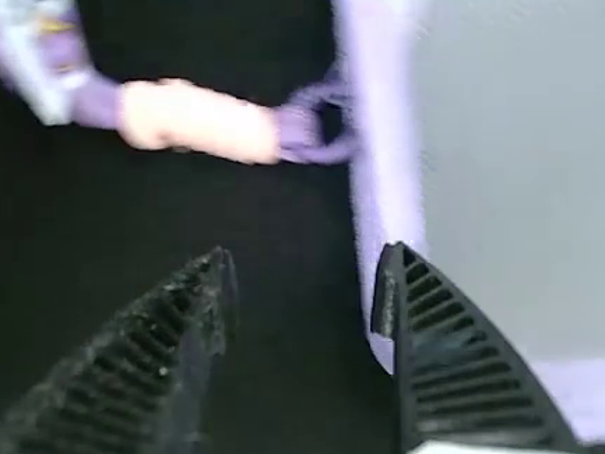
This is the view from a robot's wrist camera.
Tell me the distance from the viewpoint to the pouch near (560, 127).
172 mm.

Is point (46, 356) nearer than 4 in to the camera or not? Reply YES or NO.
NO.

